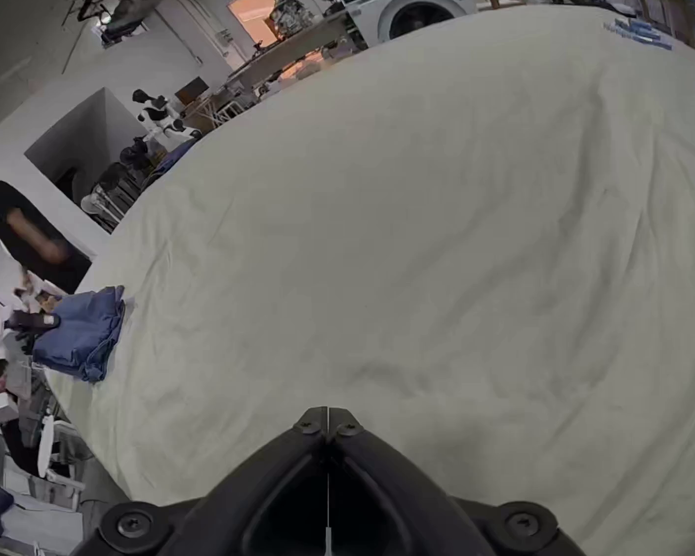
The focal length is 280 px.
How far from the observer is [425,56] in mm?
421

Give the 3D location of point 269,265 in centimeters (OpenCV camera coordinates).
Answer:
(-6.8, -1.1, 23.8)

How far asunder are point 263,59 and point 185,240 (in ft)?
4.818

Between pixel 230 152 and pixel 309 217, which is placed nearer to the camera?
pixel 309 217

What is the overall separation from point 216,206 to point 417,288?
356 mm

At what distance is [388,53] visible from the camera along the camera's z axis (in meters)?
0.552

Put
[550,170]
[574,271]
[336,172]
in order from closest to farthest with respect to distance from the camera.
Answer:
1. [574,271]
2. [550,170]
3. [336,172]

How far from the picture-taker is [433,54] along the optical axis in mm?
406

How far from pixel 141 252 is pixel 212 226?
270mm

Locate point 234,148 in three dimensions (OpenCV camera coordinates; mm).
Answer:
(-260, -307, 580)

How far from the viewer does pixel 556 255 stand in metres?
0.128

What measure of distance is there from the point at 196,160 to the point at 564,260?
934 millimetres

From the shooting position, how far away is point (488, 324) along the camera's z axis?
0.428 ft

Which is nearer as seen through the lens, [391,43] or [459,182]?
[459,182]

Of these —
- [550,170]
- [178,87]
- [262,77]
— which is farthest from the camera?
[178,87]

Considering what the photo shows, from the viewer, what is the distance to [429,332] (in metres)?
0.143

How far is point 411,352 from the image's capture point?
141 millimetres

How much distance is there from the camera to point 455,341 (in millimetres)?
134

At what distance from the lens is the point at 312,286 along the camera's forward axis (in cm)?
19.9

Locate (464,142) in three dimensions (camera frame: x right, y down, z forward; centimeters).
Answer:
(10.3, -11.8, 21.5)

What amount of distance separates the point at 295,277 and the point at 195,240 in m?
0.235

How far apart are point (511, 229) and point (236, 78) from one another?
181.8cm

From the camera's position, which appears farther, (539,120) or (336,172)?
(336,172)
